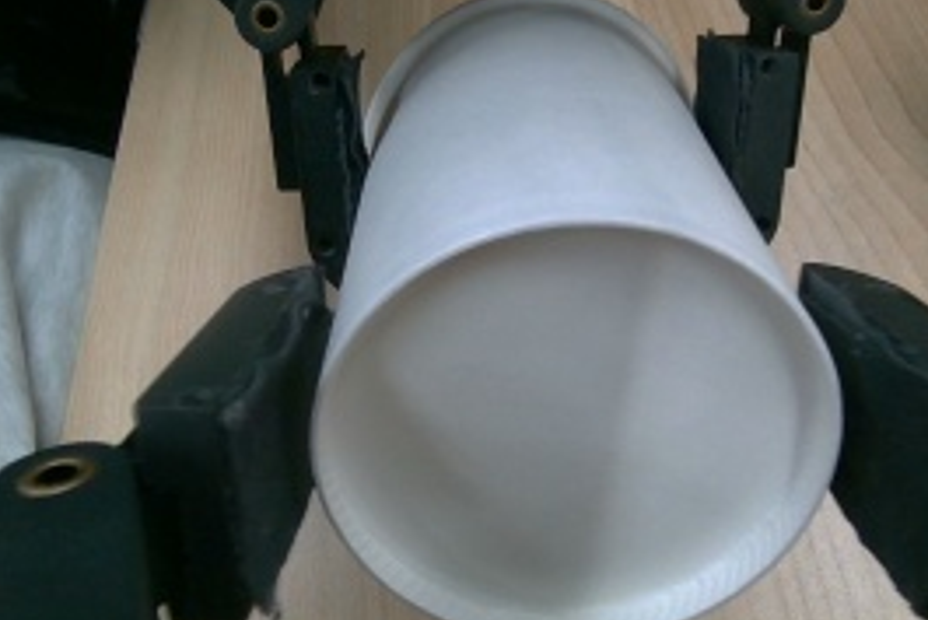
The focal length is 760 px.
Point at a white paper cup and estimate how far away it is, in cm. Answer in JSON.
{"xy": [579, 404], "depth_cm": 7.5}
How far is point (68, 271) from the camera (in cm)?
24.4
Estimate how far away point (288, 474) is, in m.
0.077
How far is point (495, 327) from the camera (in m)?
0.072
